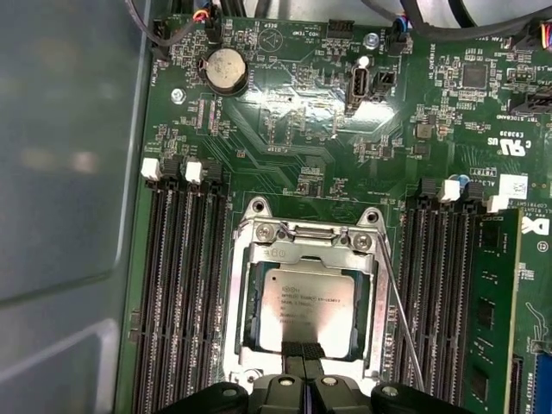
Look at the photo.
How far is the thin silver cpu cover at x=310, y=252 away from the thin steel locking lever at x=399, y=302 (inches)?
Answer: My estimate is 1.9 inches.
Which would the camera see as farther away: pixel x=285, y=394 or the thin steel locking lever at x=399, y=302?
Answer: The thin steel locking lever at x=399, y=302 sits farther back.
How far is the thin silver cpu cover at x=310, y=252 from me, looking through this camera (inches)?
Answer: 6.3 inches or so.
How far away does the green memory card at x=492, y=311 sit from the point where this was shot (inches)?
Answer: Looks like 5.6 inches.
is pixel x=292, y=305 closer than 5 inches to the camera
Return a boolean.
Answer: False
